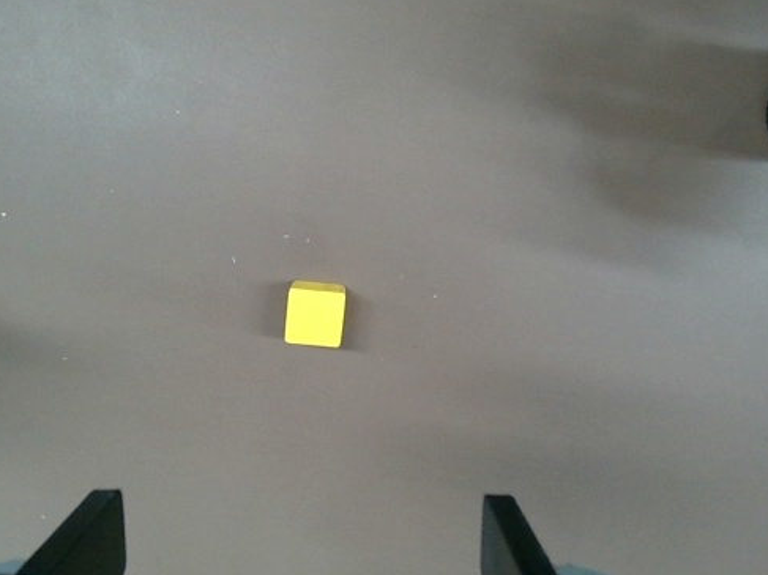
forward distance from the gripper tips along the gripper's axis to the yellow block located at <316, 307> = 37.2 centimetres
